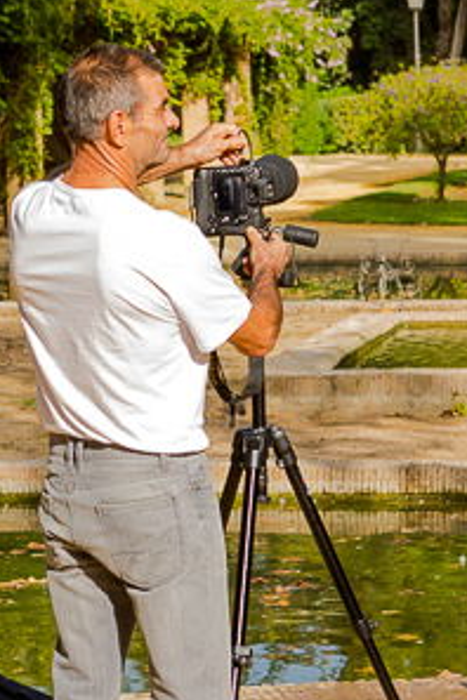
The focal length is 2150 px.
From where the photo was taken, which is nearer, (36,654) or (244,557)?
(244,557)

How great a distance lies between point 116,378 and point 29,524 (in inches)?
223

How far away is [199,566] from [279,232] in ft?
2.41

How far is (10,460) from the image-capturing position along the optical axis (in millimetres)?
10263

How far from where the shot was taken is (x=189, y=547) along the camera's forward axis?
422 cm

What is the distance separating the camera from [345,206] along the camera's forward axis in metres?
28.4

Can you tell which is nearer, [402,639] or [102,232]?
[102,232]

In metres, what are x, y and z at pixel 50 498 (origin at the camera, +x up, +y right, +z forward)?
(-0.29, -0.36, 4.28)

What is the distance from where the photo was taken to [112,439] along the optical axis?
13.8 feet

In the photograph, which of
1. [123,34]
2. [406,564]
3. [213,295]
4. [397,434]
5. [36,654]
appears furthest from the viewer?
[123,34]

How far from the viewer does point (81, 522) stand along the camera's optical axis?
4.21m

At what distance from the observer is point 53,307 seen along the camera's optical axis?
4.25 m

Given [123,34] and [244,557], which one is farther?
[123,34]

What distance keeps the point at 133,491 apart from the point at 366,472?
589cm

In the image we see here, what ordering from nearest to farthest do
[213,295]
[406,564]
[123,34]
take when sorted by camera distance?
[213,295] < [406,564] < [123,34]

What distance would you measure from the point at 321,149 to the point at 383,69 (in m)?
5.28

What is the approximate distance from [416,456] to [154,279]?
21.7 feet

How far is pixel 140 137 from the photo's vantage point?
167 inches

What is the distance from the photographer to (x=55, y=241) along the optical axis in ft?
13.9

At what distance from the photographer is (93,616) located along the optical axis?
431 centimetres

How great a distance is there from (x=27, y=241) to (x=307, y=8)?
30.7 metres

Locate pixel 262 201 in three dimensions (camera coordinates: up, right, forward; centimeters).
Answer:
(31, 6, 444)

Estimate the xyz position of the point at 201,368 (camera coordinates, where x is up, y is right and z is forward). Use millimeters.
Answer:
(-37, -63, 4252)
